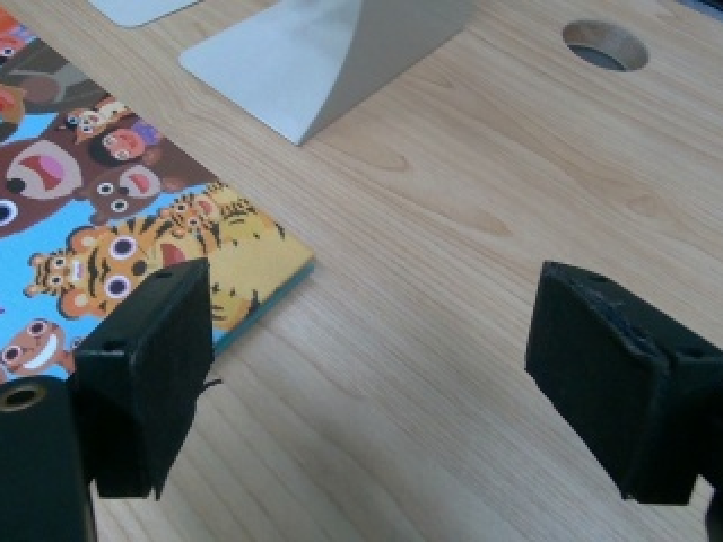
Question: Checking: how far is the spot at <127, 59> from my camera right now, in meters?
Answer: around 0.226 m

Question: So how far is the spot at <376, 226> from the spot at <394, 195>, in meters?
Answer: around 0.019 m

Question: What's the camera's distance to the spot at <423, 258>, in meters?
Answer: around 0.190 m

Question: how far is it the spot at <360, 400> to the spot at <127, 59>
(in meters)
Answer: around 0.194 m

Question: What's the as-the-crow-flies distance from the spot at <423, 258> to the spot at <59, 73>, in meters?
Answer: around 0.173 m

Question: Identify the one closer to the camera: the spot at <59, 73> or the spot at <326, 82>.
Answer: the spot at <59, 73>

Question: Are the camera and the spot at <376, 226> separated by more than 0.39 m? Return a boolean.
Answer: false

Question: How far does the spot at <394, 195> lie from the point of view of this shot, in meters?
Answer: around 0.205 m

